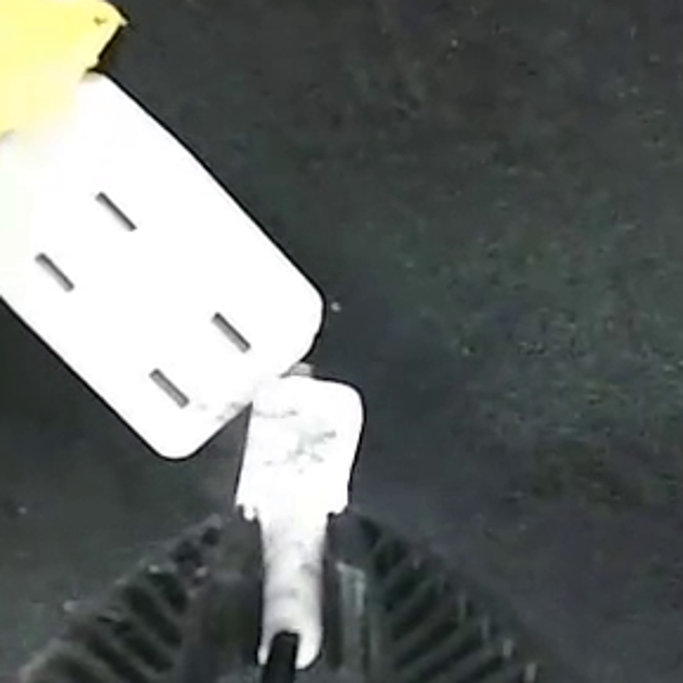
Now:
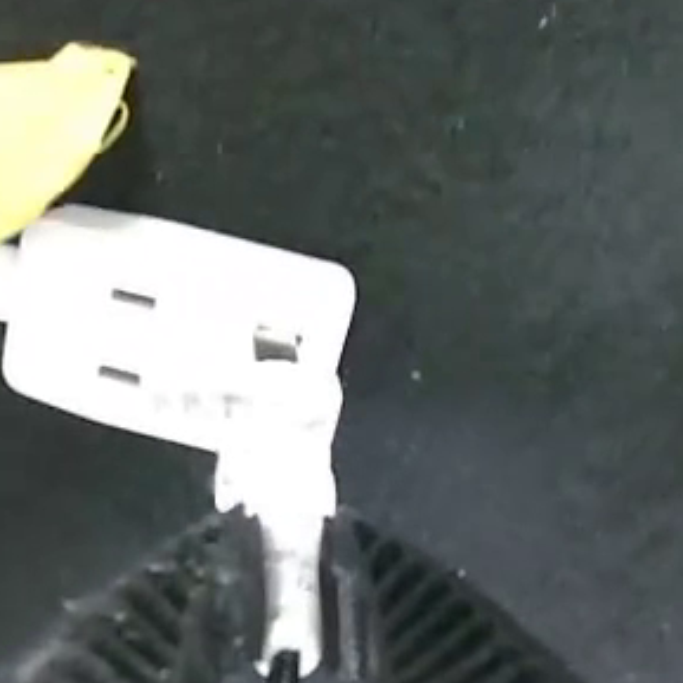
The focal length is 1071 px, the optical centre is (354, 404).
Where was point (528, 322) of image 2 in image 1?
[462, 278]
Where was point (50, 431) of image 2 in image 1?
out of view
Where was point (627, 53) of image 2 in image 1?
[635, 17]
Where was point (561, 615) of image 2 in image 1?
hidden
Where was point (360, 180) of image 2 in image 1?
[328, 76]
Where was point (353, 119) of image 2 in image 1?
[338, 6]
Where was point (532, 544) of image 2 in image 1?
[405, 518]
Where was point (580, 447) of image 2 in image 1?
[480, 425]
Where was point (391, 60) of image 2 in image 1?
out of view
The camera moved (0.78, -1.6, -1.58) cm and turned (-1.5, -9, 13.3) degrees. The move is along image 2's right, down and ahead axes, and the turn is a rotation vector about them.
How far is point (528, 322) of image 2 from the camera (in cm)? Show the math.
Match in image 1: (462, 278)
Lens distortion: small
Without the rotation = (462, 278) rotated by (1.5, 9, -13.3) degrees = (599, 204)
Disparity in y = 204 − 322 = -118 px
Pixels from centre = 204 − 404 = -200 px
Depth = (focal length × move down − pixels from centre × move ahead) / disparity = (1071 × (-1.6) − (-200) × (-1.58)) / (-118) = (-1713.6 − 316) / (-118) = -2029.6 / (-118) = 17.2 cm
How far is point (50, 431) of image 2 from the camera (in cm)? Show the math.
Match in image 1: out of view, so can't triangulate
Estimated depth ≈ 18.4 cm
